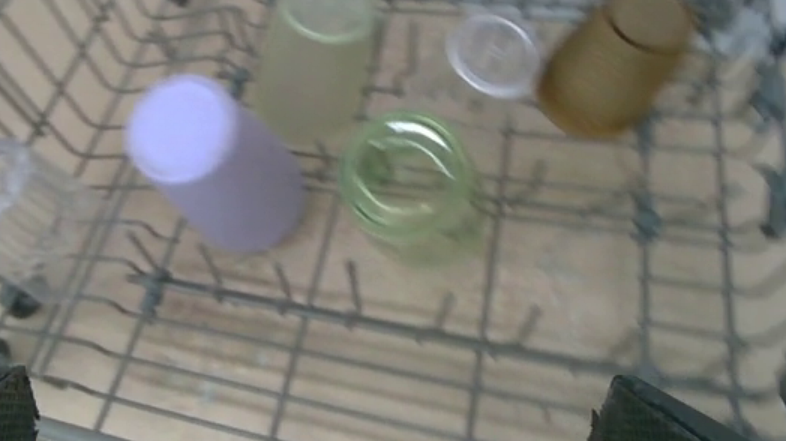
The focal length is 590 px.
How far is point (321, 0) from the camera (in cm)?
34.2
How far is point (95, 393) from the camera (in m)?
0.405
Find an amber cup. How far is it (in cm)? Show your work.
Pixel: (605, 75)
Edge pixels: (573, 30), (660, 88)
Size in the image = √((660 - 573)² + (88 - 30)²) = 105 px
Actual size ≈ 6.0 cm
Distance from the camera = focal length · actual size / size in the image = 590 · 6.0 / 105 = 33.7 cm
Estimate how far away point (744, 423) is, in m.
0.328
